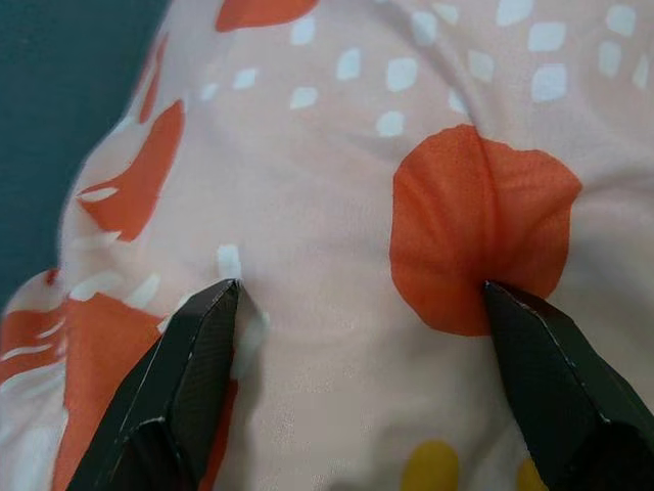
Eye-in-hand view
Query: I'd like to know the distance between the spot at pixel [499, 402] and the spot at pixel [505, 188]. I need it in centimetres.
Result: 5.2
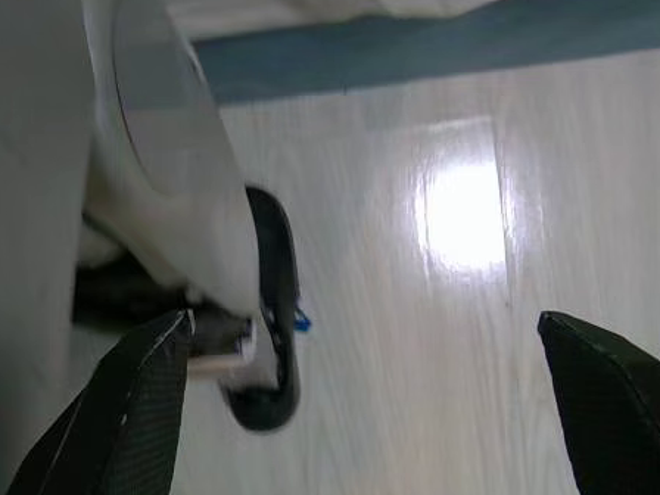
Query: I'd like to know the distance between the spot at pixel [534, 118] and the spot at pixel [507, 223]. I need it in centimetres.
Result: 8.9
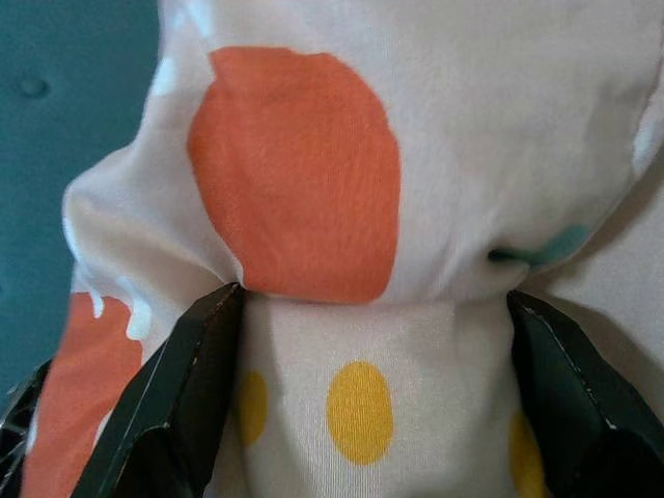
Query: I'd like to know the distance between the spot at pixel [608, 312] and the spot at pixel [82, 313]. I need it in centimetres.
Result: 14.0
